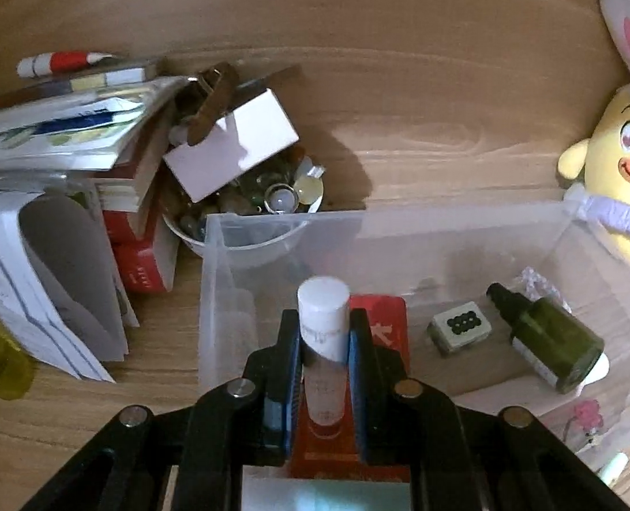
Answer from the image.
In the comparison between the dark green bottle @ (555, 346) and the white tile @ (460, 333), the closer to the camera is the dark green bottle.
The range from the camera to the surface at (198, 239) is 8.0 inches.
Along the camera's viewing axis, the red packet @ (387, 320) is 7.7 inches out.
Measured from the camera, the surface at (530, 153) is 12.0 inches away.
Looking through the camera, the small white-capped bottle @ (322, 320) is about 4.2 inches away.
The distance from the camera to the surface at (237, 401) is 3.0 inches.
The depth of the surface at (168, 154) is 7.0 inches.
